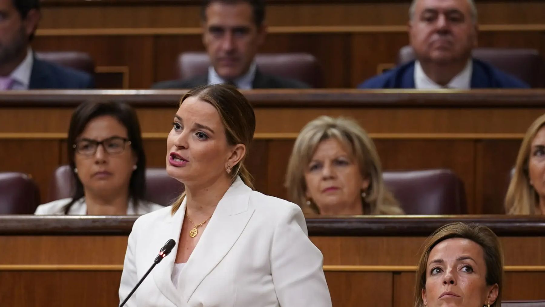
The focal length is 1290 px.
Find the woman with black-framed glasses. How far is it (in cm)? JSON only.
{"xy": [104, 163], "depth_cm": 309.8}
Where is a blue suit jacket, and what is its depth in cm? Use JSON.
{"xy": [477, 81], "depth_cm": 355.6}
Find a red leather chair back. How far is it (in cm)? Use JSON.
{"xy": [265, 64], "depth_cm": 380.5}
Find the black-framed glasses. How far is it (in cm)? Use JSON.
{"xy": [106, 143], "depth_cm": 311.8}
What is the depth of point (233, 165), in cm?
242.8
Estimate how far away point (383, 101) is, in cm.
332.4
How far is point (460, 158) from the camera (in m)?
3.297
